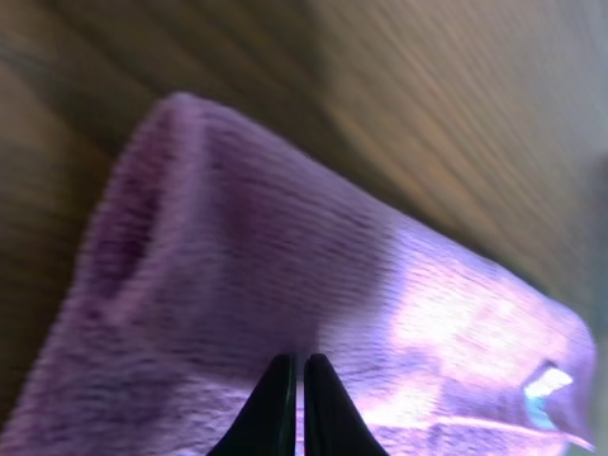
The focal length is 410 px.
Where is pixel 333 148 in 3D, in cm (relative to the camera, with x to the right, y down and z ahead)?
(1.0, -2.7, 14.3)

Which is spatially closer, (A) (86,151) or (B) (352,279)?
(A) (86,151)

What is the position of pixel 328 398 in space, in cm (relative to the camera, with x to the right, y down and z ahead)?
(0.4, 3.0, 7.1)

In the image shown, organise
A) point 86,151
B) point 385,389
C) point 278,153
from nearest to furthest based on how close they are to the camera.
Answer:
point 86,151 < point 278,153 < point 385,389

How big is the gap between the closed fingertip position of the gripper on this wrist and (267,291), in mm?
26

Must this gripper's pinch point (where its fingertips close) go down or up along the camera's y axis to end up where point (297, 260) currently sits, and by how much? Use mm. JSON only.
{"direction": "up", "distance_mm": 25}

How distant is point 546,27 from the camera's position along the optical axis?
23.5cm

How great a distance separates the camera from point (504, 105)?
0.216m

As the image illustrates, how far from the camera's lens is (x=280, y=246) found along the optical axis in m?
0.115

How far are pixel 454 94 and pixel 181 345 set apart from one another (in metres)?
0.156

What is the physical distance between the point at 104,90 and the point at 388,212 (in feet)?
0.313

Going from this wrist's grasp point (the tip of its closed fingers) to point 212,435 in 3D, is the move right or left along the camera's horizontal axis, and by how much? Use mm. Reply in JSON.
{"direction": "left", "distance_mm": 21}

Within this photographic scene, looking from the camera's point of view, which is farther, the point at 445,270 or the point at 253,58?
the point at 445,270

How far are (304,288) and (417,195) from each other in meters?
0.080

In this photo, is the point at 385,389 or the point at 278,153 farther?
the point at 385,389

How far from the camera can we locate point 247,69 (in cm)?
11.7

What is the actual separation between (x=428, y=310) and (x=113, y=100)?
0.128 meters

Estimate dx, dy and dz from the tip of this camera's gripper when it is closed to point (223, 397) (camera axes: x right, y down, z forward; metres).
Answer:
(-0.019, 0.010, 0.012)

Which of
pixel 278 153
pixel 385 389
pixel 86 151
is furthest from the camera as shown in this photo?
pixel 385 389

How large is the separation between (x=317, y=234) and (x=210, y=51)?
0.058 m

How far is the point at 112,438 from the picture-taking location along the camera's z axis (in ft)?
0.312

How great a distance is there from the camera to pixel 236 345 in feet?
0.356

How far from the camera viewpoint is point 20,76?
84 millimetres

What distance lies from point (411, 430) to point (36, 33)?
6.96 inches

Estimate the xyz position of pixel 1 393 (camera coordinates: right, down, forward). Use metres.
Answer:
(-0.067, 0.037, 0.090)

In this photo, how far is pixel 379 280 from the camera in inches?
5.41

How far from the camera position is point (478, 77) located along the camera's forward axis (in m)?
0.195
